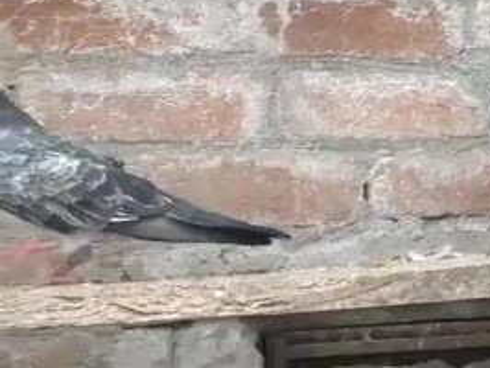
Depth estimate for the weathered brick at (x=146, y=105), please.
Roughly 2.29 m.
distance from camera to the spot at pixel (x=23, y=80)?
Around 2.27 m.
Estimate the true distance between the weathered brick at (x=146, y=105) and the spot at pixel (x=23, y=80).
Around 0.12 m.
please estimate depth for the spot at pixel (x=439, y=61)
Maybe 2.35 m.
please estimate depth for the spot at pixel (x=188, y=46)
Looks like 2.31 m.
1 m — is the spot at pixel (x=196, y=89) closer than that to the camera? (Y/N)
N.
